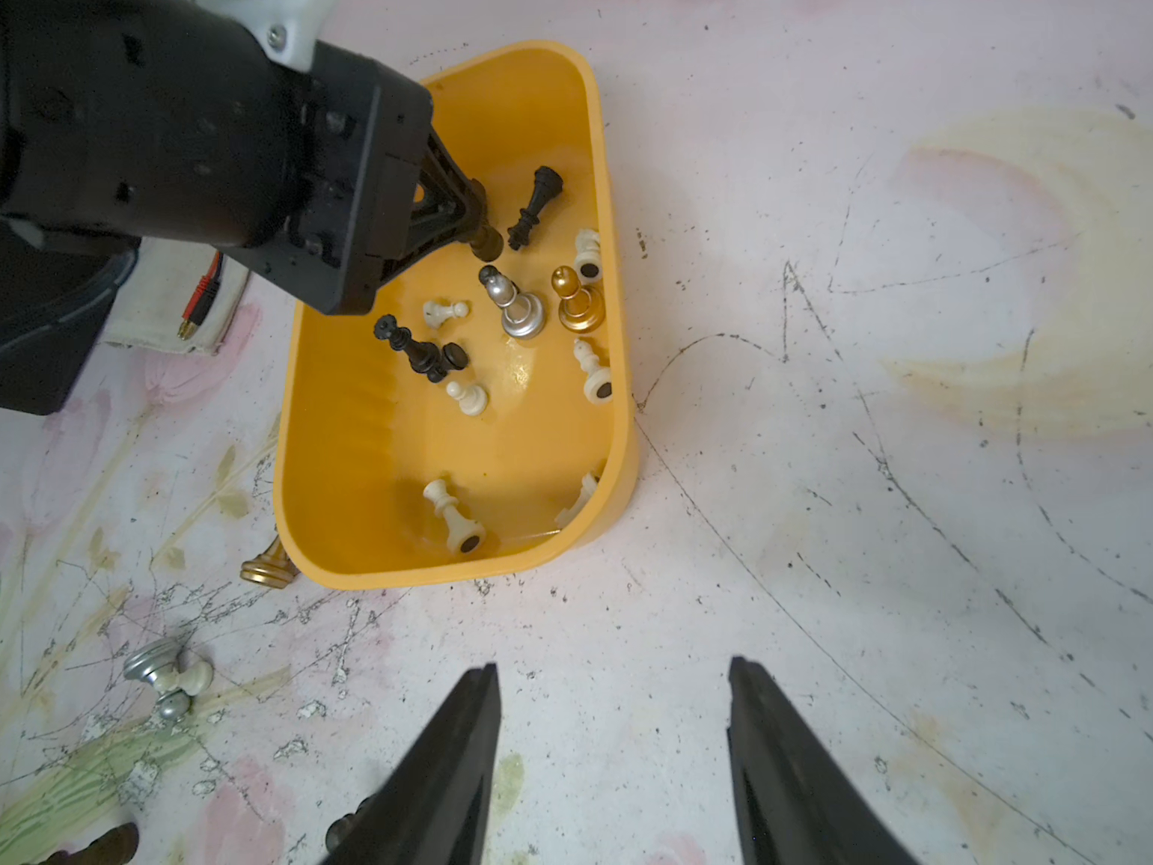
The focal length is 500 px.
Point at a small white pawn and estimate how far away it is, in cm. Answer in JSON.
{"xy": [585, 361], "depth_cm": 25.5}
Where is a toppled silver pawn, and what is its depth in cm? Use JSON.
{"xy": [151, 667], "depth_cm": 27.4}
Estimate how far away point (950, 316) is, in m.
0.221
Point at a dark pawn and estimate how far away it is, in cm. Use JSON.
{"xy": [545, 180], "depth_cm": 29.0}
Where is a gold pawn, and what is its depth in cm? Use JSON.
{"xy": [580, 298], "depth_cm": 25.8}
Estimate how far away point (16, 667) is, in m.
0.330
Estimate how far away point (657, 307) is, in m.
0.266
